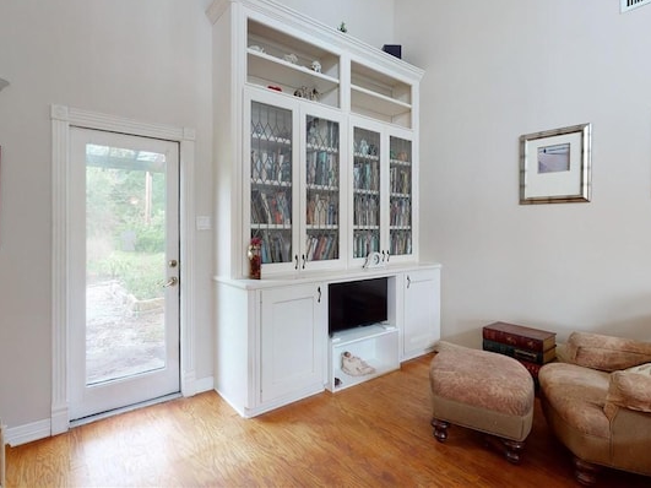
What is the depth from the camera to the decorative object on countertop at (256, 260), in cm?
245.7
